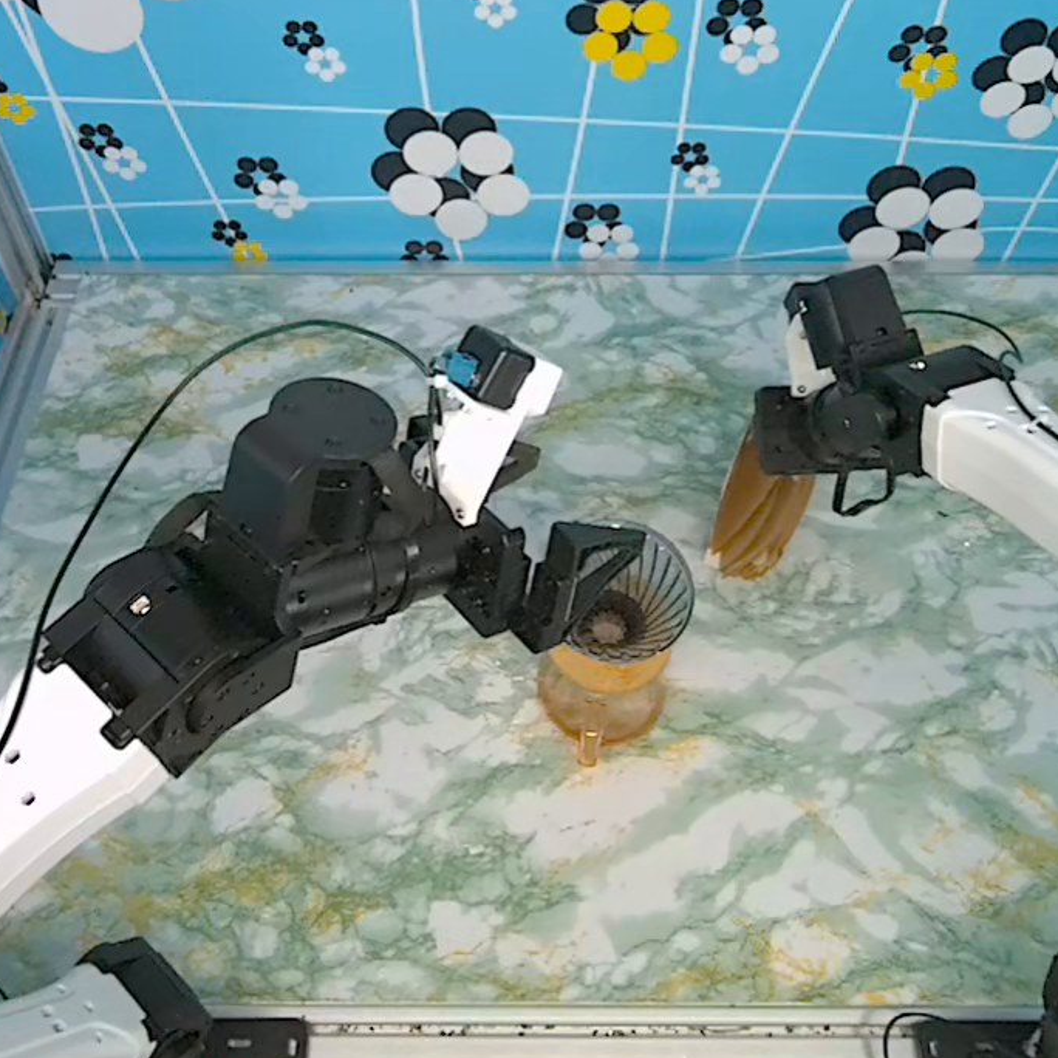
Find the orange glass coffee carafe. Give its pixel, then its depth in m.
(607, 718), 0.904 m
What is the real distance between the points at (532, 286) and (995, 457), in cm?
65.3
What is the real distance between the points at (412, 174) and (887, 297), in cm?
57.5
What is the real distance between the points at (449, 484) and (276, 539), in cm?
11.8
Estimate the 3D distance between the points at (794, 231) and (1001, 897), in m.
0.68
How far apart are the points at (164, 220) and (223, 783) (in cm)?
61.3
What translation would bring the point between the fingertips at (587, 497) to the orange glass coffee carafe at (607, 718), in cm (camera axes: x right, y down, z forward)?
3.3, 20.4, 25.1
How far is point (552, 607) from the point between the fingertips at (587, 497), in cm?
10.4
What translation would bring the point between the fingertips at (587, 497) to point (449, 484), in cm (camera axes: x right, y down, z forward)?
-7.5, -1.5, -8.0
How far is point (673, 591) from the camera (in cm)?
81.8
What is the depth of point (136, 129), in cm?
113.9
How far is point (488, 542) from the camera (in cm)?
56.1
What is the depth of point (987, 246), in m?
1.25
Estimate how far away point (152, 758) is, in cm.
46.2
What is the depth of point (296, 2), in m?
1.03
